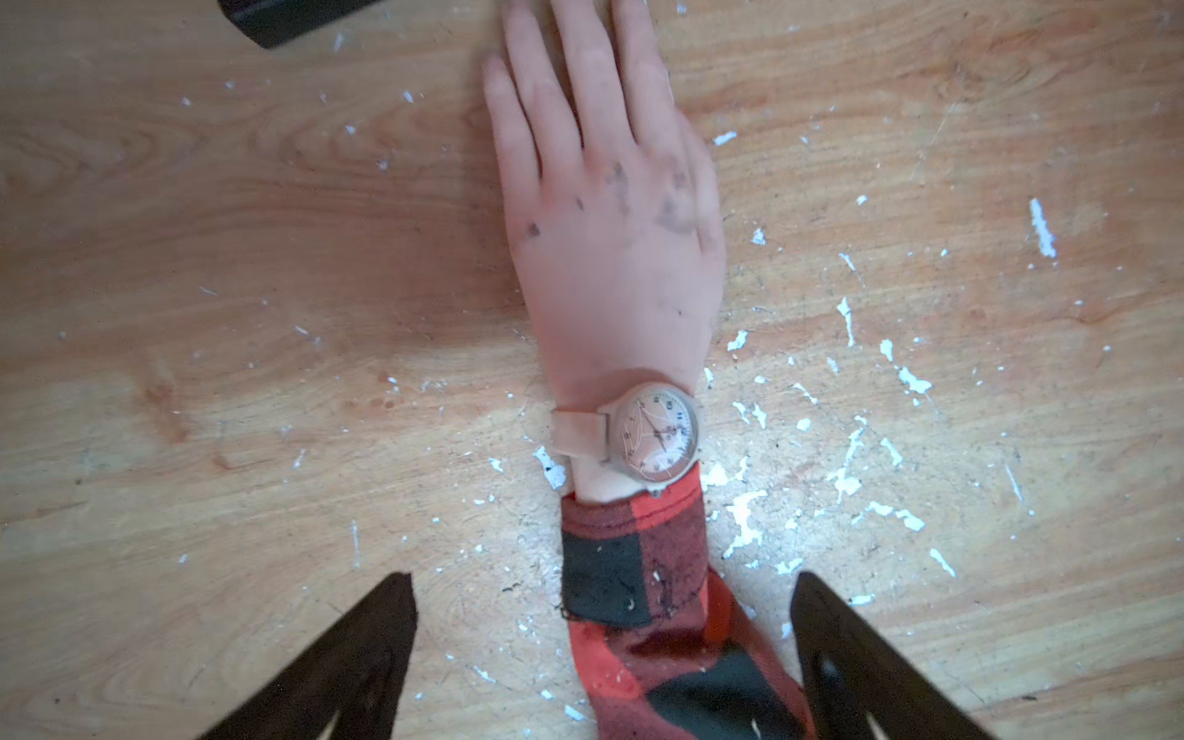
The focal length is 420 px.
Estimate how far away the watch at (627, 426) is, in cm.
13.1
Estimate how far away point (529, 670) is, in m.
0.20
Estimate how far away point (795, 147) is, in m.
0.18
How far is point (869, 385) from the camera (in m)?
0.20
